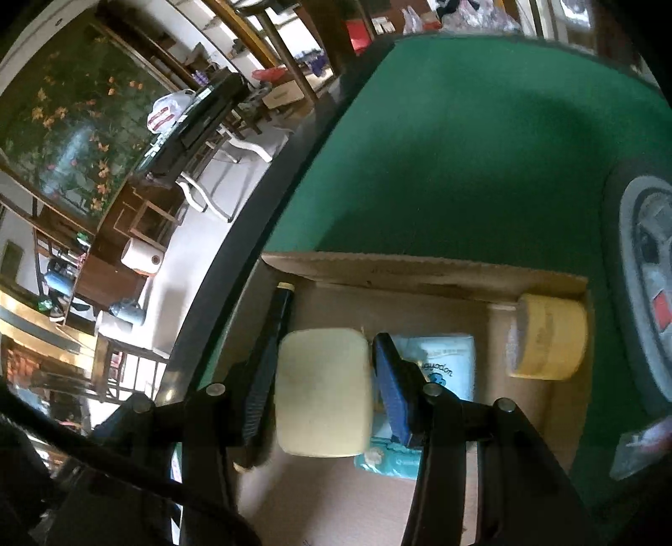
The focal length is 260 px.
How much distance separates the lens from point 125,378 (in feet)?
5.006

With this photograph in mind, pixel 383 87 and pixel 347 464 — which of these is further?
pixel 383 87

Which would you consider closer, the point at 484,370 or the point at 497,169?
the point at 484,370

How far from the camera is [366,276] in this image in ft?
0.500

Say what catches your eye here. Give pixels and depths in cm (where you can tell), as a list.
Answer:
- green felt table [462,147]: 17.8 cm
- light blue tissue pack [450,361]: 11.1 cm
- yellow tape roll [546,340]
- pale yellow block [324,395]: 11.1 cm
- open cardboard box [420,269]: 12.5 cm
- long black stick [279,319]

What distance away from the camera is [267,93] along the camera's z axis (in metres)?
1.242

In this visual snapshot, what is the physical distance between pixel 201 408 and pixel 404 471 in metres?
0.099

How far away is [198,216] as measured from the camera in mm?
1983

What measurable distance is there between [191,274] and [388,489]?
1.852 meters

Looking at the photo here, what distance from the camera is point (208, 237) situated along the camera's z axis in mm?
1744

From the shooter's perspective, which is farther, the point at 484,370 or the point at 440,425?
the point at 484,370

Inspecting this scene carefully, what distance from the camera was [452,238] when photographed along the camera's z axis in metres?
0.157

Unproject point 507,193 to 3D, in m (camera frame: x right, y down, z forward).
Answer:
(0.133, -0.061, 0.146)

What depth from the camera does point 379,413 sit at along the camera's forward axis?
0.116m

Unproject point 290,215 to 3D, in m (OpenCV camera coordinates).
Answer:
(-0.031, -0.060, 0.245)

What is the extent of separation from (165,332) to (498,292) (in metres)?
1.983

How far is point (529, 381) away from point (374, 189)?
0.183 metres

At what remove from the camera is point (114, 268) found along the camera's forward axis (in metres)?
1.871
